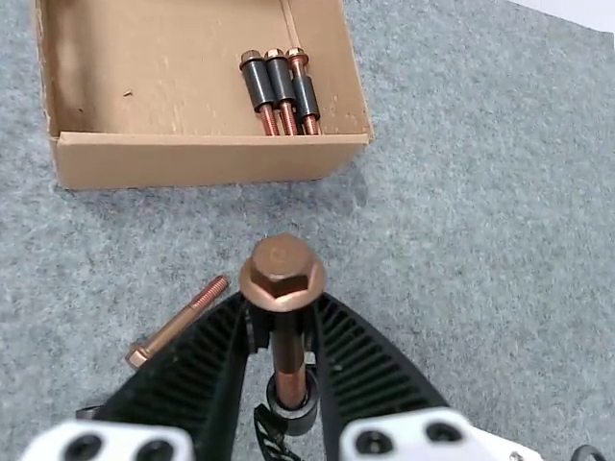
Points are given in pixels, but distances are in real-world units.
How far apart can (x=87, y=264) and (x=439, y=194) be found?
0.29m

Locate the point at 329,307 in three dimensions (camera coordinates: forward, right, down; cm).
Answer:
(11.0, 0.9, 2.1)

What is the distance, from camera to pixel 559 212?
44.7 cm

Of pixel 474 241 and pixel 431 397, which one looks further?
pixel 474 241

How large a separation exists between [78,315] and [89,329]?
11 millimetres

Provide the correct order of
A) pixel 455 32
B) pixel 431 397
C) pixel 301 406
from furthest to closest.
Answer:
1. pixel 455 32
2. pixel 301 406
3. pixel 431 397

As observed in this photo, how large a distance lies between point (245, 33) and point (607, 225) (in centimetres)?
42.1

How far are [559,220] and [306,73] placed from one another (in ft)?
0.98

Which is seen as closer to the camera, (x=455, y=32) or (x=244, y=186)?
(x=244, y=186)

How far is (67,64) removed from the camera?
0.998ft

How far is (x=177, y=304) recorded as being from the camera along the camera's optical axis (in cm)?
27.7

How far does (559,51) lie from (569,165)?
18.0 centimetres

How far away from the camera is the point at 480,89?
0.47 m

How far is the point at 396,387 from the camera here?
0.09 m

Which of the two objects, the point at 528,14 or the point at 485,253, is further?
the point at 528,14

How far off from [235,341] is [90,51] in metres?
0.29

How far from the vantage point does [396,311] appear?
1.097 ft

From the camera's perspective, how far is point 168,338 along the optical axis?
26.0cm

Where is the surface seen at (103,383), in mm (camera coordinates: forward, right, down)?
(248, -109, 90)

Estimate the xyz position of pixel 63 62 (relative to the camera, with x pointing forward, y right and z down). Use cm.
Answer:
(30.3, -16.0, -11.2)

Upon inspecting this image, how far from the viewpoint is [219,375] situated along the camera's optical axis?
0.10 meters

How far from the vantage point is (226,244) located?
302mm

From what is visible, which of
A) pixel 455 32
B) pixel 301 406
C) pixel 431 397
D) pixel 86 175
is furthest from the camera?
pixel 455 32
